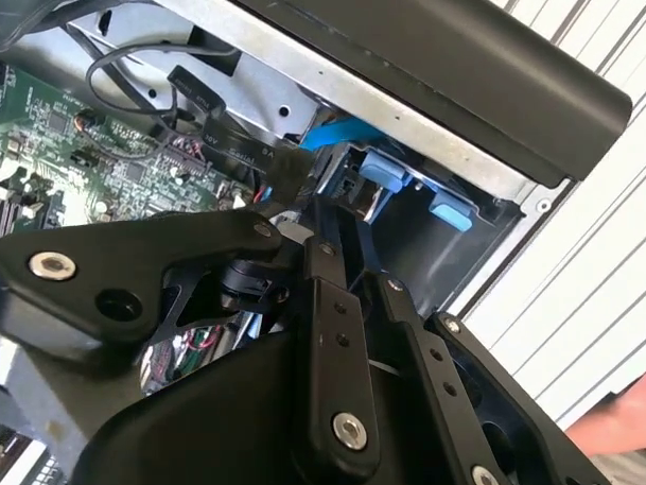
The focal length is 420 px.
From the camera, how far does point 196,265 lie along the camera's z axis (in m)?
0.092

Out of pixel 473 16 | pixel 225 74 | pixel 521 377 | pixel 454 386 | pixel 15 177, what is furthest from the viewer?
pixel 521 377

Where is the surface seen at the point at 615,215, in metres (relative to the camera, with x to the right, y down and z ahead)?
(0.225, -0.020, 0.321)

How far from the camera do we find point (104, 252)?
0.077 meters

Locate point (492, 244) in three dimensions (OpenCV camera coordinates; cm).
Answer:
(6.6, 0.1, 16.3)

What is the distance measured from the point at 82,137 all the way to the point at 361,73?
0.801 ft

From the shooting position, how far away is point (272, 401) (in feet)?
0.238

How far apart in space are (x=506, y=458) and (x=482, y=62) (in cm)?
10.9

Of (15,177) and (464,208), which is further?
(15,177)

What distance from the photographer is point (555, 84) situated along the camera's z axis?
0.131 m

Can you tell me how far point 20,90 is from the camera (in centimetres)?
28.1

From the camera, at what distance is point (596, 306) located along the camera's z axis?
35.6cm

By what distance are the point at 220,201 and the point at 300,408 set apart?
0.256m

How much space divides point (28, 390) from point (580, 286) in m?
0.386

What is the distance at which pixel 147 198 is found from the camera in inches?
12.21

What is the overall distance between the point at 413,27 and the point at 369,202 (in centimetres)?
6.6

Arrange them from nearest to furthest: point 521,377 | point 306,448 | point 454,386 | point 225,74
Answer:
point 306,448, point 454,386, point 225,74, point 521,377

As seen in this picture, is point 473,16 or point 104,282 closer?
point 104,282

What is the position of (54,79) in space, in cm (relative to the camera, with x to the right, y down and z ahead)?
(-18.5, -11.3, 28.6)

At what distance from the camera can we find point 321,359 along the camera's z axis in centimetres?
7.6

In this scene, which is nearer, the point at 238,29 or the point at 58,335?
the point at 58,335

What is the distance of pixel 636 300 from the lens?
0.353 meters

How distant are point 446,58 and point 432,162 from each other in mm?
37
